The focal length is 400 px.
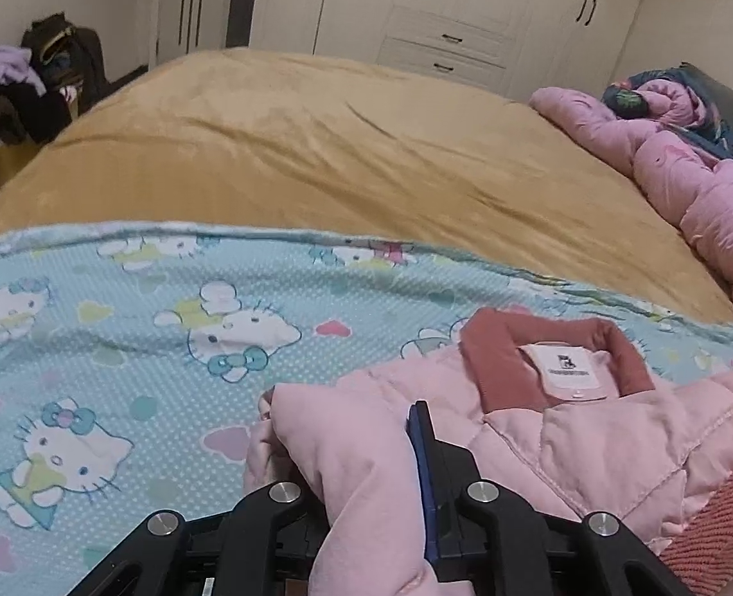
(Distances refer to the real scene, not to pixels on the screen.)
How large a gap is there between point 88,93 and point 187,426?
1.843 metres

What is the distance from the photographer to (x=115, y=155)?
1.677ft

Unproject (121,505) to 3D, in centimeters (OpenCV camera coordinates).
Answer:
(-17.0, 13.8, 20.5)

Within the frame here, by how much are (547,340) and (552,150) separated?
2.968 ft

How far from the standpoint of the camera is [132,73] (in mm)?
2253

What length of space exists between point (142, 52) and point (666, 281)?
3.391 meters

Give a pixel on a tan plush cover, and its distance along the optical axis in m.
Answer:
(314, 143), 0.648 m

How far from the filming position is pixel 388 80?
118.4 centimetres

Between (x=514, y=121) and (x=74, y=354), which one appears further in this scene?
(x=514, y=121)

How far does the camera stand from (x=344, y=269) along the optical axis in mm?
412

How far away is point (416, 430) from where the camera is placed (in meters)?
0.095

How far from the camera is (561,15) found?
6.044 feet

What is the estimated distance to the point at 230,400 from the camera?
0.287 m

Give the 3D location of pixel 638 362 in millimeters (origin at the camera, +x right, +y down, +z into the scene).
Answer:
(298, 67, 356)

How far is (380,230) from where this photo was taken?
1.594 feet

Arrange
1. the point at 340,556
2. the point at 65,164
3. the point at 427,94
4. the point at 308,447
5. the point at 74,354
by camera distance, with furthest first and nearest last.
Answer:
the point at 427,94
the point at 65,164
the point at 74,354
the point at 308,447
the point at 340,556

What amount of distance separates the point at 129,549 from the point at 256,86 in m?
1.044

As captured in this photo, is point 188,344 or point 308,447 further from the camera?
point 188,344
